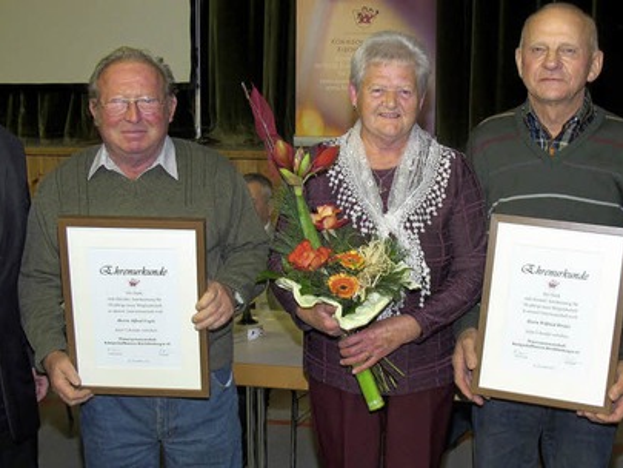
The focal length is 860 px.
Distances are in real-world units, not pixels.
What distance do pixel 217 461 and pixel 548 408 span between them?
0.98 m

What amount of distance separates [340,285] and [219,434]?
2.24ft

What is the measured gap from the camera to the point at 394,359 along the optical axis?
2385 mm

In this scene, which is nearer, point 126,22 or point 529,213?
point 529,213

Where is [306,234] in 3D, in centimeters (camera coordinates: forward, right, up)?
(230, -1, 0)

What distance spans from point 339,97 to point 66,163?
4.50m

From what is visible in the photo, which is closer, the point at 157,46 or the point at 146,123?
the point at 146,123

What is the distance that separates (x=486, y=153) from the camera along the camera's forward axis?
250 centimetres

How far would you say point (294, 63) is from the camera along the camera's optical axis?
713cm

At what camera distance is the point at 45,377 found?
112 inches

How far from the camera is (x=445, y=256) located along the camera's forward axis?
7.84 ft

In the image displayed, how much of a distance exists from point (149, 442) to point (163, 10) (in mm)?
5507

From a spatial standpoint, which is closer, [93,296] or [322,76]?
[93,296]

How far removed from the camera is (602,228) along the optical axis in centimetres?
225

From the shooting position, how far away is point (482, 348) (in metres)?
2.38

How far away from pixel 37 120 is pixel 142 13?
1.47 metres

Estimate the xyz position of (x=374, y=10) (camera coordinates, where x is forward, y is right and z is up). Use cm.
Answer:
(668, 49, 175)

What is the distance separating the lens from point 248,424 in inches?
149

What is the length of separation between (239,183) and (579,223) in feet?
3.23

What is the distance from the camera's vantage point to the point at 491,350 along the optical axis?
7.79ft

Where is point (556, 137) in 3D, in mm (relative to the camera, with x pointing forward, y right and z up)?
(2437, 704, 277)
